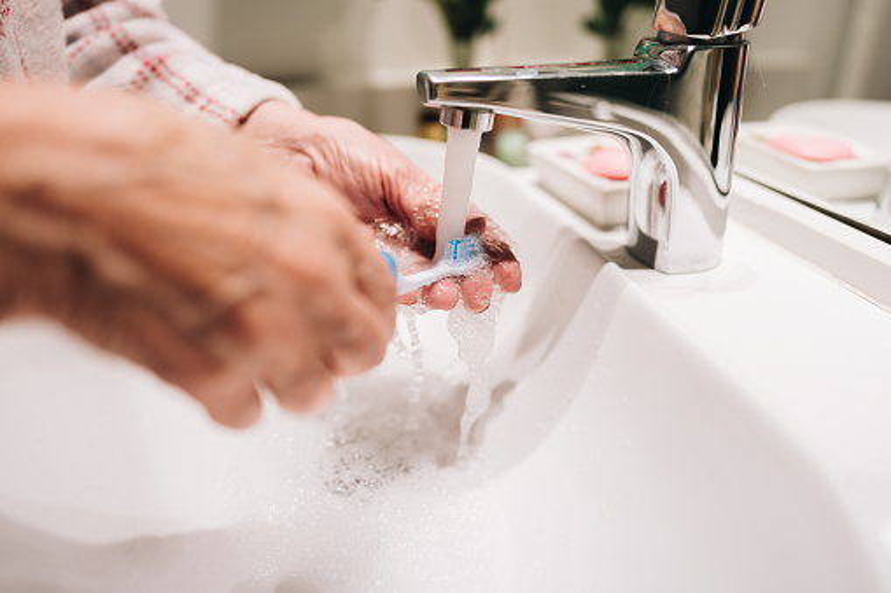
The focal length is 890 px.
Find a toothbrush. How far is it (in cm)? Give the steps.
Location: (445, 268)
Endpoints: (396, 282), (482, 249)
Span in the image = sqrt((482 - 396)^2 + (282 - 249)^2) = 92 px
Physical span ≈ 6.0 cm
Depth = focal length * physical span / span in the image = 890 * 6.0 / 92 = 58.0 cm
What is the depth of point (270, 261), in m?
0.371
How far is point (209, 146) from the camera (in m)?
0.373
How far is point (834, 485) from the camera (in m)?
0.436
